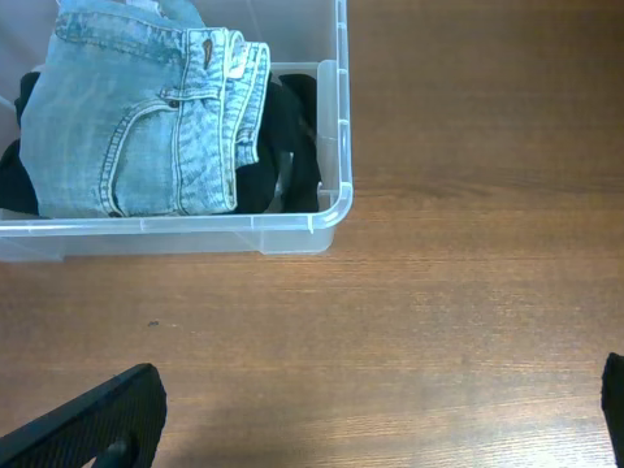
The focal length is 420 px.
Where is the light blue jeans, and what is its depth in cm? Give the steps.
Location: (141, 118)
Edges: (25, 109), (261, 109)
Span in pixels = 261 - 25 = 236 px
Real span ~ 19.9 cm
Depth = focal length * real span / span in pixels = 420 * 19.9 / 236 = 35.4 cm
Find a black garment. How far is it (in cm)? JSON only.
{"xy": [13, 193], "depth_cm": 40.9}
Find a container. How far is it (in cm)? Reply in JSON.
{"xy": [1, 27], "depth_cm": 44.0}
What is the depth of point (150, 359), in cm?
40.1
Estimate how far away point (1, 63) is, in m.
0.444
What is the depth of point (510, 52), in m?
0.547
